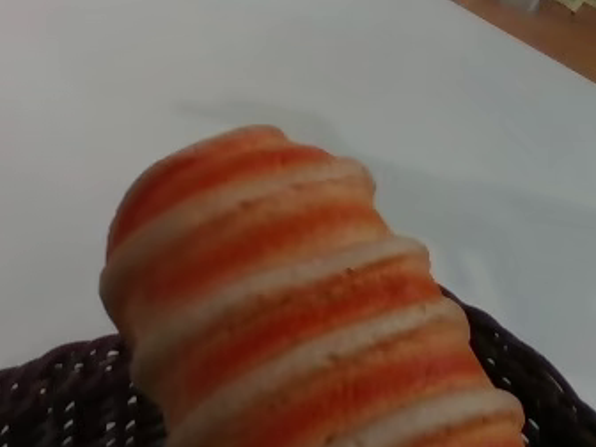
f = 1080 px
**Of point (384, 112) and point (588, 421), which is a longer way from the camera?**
point (384, 112)

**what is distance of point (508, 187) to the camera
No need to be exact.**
60 cm

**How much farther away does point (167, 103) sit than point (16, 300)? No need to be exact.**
13 cm

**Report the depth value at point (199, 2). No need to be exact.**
64 cm

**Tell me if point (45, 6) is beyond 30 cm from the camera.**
yes

